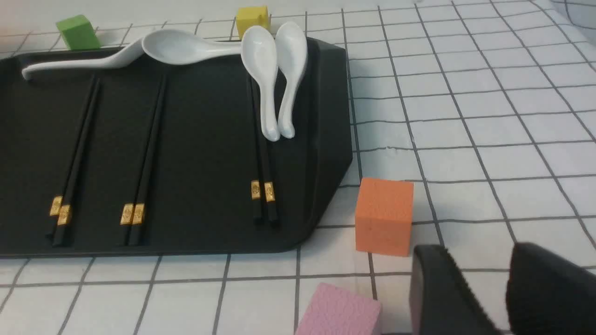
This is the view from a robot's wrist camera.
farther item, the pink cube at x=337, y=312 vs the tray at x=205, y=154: tray
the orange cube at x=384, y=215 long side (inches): 2
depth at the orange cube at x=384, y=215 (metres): 0.26
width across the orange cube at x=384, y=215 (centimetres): 3
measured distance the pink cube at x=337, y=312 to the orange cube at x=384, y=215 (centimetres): 7
